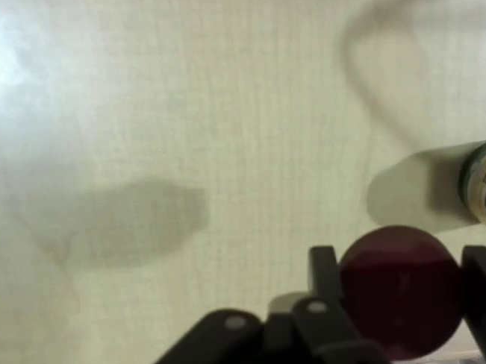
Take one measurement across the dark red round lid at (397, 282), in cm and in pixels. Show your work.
Actual span ≈ 4.1 cm
Edges: (366, 235), (441, 347)
Apparent span = √((441 - 366)² + (347 - 235)²) = 135 px
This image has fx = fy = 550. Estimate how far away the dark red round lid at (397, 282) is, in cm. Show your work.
Depth = focal length · actual span / apparent span = 550 · 4.1 / 135 = 16.7 cm
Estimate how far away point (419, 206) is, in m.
0.309
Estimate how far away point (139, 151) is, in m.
0.288
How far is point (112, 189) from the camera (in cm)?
29.3
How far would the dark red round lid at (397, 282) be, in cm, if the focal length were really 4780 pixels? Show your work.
Depth = focal length · actual span / apparent span = 4780 · 4.1 / 135 = 145.2 cm
